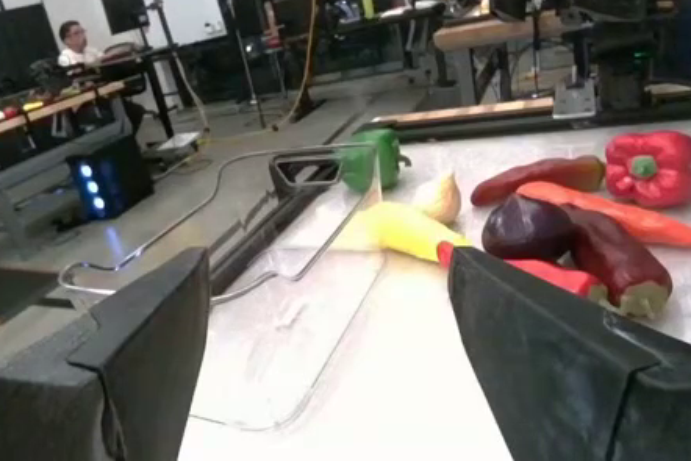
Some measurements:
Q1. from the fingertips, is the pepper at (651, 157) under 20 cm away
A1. no

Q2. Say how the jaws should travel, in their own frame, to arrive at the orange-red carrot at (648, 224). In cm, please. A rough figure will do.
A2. 28 cm right, 11 cm down and 27 cm forward

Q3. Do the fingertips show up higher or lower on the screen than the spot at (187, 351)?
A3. higher

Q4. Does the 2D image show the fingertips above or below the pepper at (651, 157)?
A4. below

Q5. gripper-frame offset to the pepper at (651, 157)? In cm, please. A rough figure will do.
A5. 31 cm right, 7 cm down and 32 cm forward

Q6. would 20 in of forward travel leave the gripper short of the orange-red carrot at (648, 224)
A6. no

